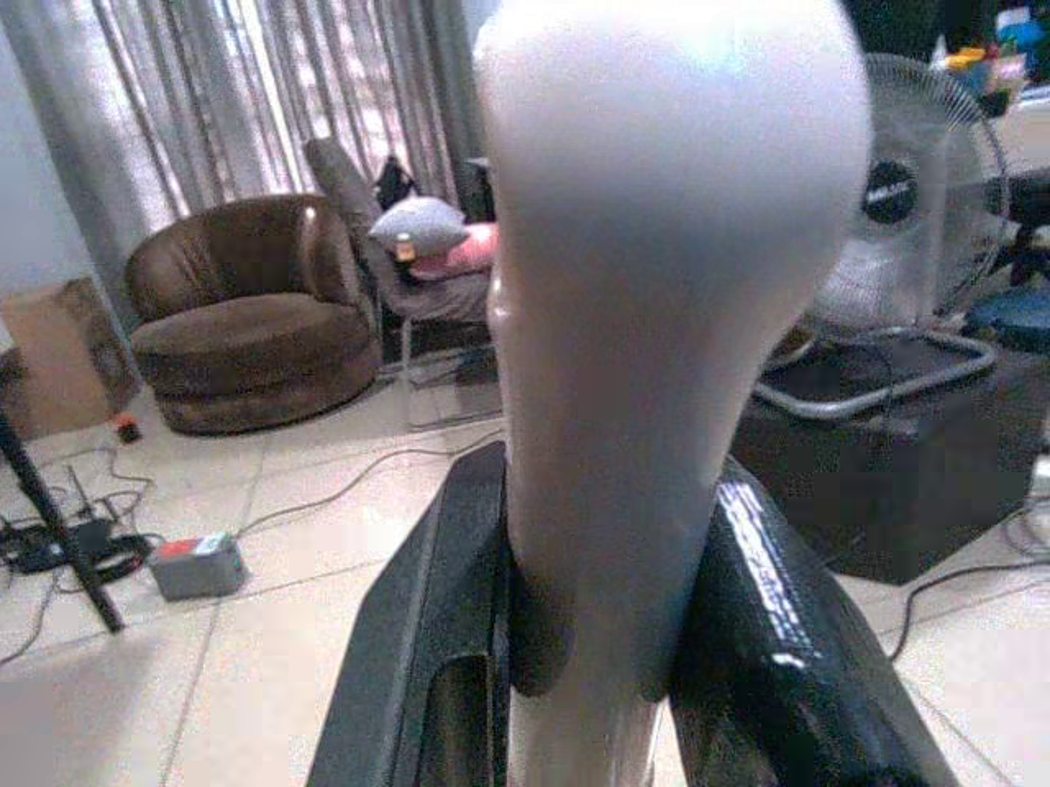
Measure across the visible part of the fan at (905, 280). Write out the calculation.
True size ≈ 49.1 cm
Edges: (863, 408), (969, 92)
Apparent size = sqrt((969 - 863)^2 + (408 - 92)^2) = 333 px
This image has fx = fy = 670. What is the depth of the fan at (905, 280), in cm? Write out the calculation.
Depth = focal length * true size / apparent size = 670 * 49.1 / 333 = 98.8 cm
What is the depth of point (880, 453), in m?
0.979
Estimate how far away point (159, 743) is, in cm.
102.0
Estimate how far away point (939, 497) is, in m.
1.025
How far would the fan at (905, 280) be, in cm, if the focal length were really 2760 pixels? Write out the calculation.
Depth = focal length * true size / apparent size = 2760 * 49.1 / 333 = 407.0 cm
